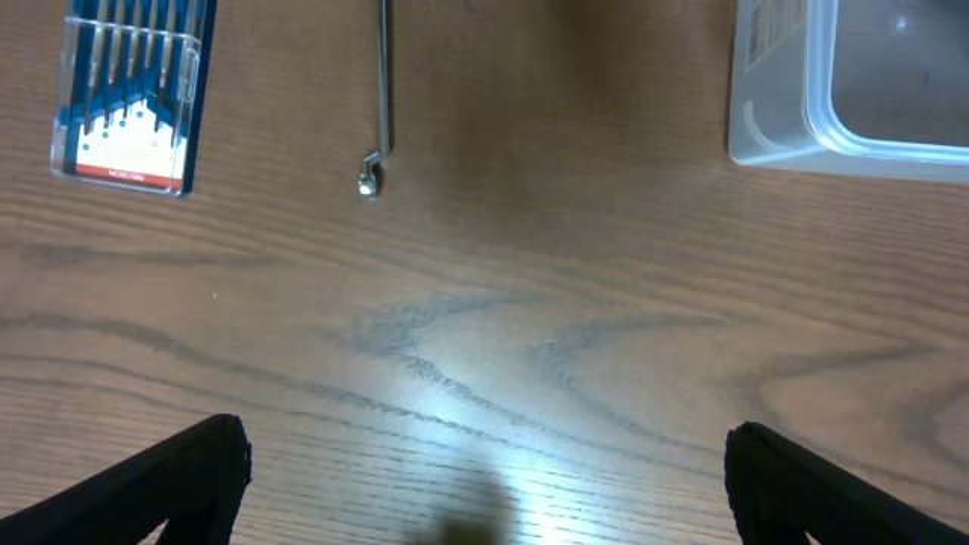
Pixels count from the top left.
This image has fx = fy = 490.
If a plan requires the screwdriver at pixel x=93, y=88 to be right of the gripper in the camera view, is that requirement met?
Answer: no
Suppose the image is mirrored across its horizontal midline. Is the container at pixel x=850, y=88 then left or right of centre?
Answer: right
